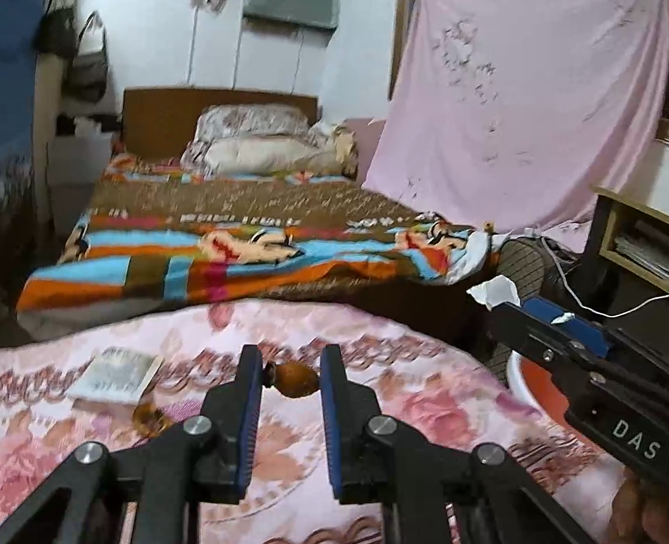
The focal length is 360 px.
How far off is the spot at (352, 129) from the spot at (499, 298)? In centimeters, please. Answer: 229.2 centimetres
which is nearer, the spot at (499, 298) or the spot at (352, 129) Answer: The spot at (499, 298)
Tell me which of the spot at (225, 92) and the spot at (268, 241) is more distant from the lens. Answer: The spot at (225, 92)
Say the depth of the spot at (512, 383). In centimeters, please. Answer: 37.6 centimetres
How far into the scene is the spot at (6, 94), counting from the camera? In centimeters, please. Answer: 78.1 centimetres
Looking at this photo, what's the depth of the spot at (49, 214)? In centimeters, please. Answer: 156.6 centimetres
